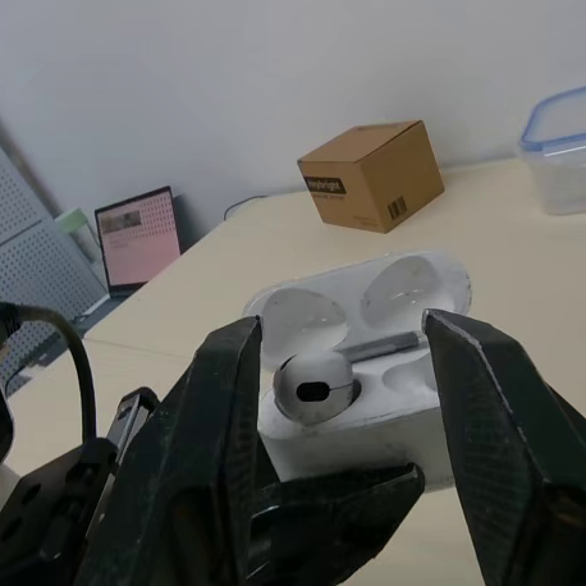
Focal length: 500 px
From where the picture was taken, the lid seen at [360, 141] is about 0.593 meters away.
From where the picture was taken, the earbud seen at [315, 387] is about 0.104 meters away.
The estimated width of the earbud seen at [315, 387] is 0.017 meters.
